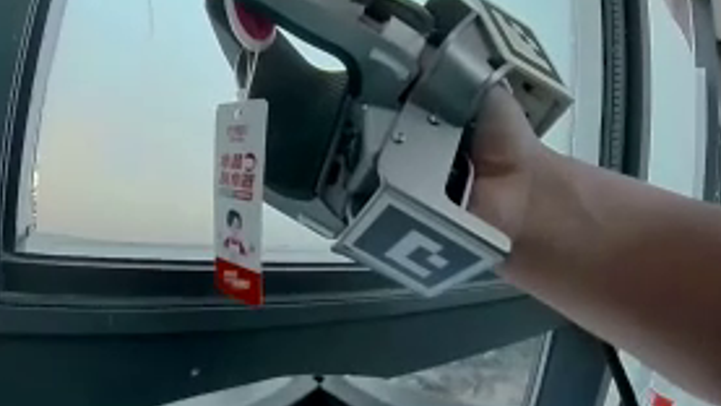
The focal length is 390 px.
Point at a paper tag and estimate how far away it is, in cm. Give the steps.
Position in the image: (238, 201)
Endpoints: (238, 300), (241, 99)
Apparent size = √((241 − 238)² + (300 − 99)²) = 201 px
Physical size ≈ 9.7 cm
Depth = focal length × physical size / apparent size = 390 × 9.7 / 201 = 18.8 cm
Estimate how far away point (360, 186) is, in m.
0.155
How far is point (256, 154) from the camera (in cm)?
17.7
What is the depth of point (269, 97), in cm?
19.4
